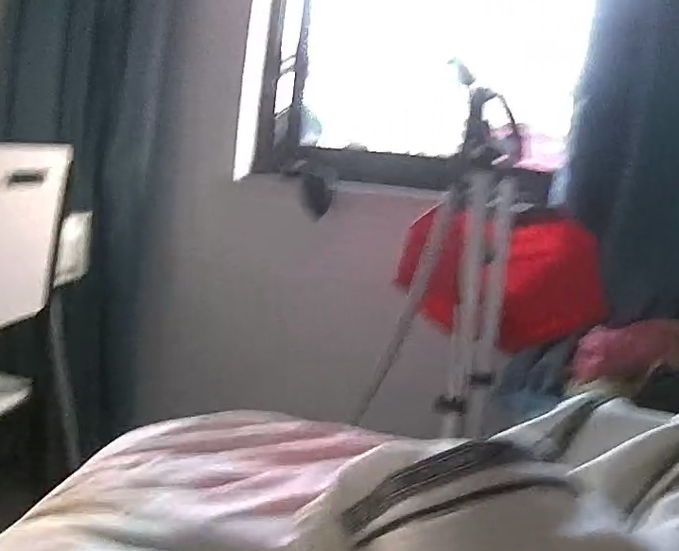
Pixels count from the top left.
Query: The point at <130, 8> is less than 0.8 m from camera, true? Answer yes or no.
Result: No
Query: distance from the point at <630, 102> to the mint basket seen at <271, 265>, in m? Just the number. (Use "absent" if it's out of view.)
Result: absent
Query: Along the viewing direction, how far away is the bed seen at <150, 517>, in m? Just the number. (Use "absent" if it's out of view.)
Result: 0.51
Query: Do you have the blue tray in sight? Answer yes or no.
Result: No
